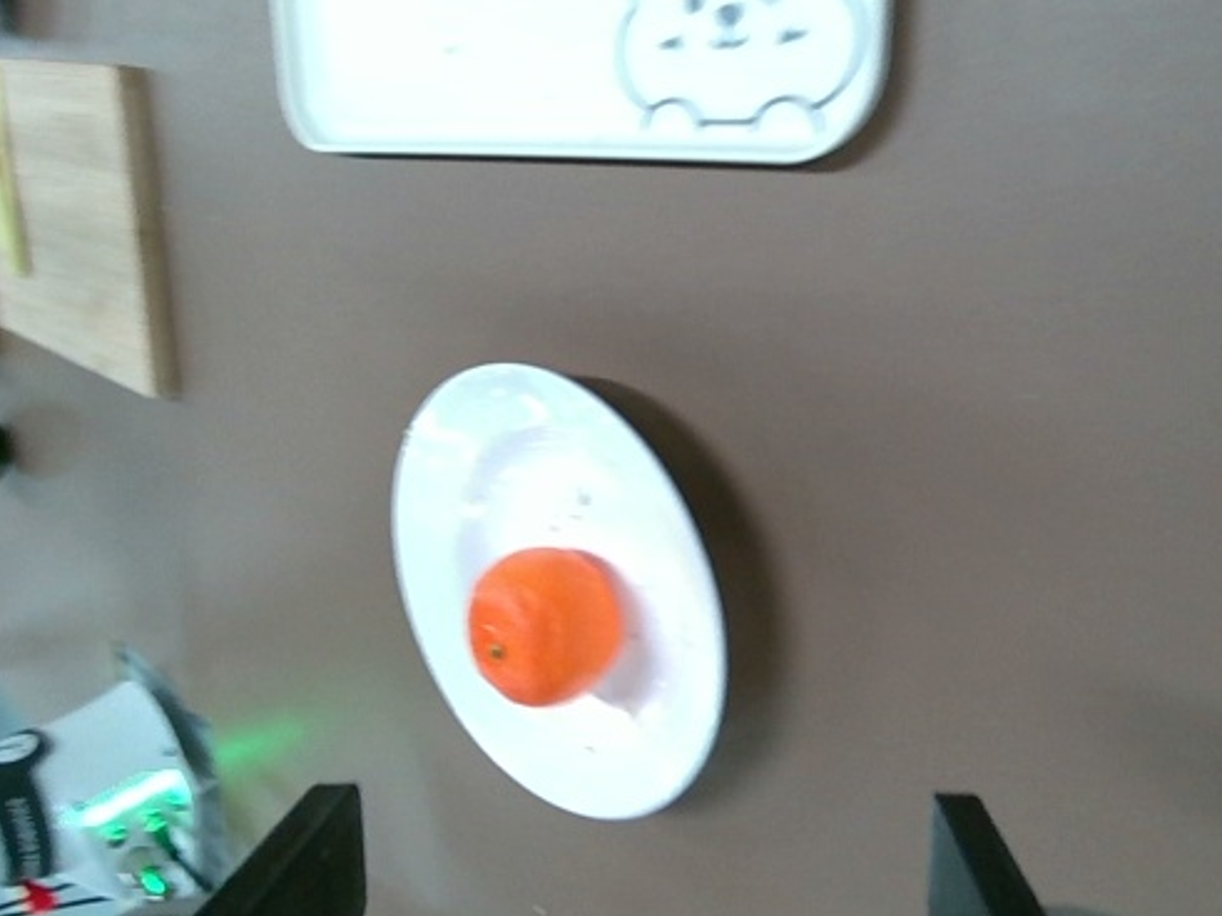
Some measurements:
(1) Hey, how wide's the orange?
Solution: 7.4 cm
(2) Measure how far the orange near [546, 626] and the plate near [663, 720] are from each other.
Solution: 7.1 cm
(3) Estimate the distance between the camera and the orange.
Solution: 43.0 cm
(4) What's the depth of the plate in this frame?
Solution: 44.7 cm
